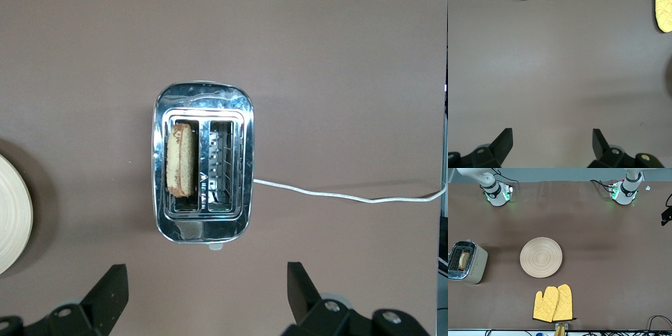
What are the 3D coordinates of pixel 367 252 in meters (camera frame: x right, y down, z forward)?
(0.351, 0.209, 0.668)

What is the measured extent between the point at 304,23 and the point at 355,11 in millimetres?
123

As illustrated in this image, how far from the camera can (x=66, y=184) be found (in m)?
0.56

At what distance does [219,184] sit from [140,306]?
0.38 metres

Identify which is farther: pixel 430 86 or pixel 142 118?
pixel 430 86

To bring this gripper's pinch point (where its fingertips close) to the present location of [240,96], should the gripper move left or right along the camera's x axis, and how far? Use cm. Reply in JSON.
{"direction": "right", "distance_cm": 3.3}

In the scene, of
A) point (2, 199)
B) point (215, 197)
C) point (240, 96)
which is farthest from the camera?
point (2, 199)

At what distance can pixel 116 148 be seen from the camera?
1.844ft

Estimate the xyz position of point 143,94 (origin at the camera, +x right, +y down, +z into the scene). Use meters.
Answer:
(-0.169, -0.153, 0.556)

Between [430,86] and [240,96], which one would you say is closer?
[240,96]

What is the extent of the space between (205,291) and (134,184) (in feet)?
0.97

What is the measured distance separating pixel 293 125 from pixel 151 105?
31.1 cm

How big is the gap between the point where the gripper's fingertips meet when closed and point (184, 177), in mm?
240

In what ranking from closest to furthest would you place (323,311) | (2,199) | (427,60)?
1. (323,311)
2. (2,199)
3. (427,60)

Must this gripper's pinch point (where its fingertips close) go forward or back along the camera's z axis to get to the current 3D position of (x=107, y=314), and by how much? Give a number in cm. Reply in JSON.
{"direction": "back", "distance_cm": 4.0}

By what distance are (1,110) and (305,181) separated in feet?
2.13

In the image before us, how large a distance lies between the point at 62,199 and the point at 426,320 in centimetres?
94.8

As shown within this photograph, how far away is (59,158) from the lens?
0.55 meters

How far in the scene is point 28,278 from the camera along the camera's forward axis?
57.2cm

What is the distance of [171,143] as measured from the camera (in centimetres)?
39.5

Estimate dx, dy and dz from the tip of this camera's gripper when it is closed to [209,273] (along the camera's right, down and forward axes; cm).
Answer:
(-2.6, 18.0, 45.8)

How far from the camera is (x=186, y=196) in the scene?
1.342 ft

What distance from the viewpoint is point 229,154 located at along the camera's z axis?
1.423 ft

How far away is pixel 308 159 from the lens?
61.9cm

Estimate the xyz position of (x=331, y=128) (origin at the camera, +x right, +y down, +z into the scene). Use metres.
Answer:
(0.242, -0.093, 0.618)

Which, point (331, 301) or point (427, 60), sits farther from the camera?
point (427, 60)

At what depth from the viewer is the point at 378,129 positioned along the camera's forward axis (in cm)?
63.3
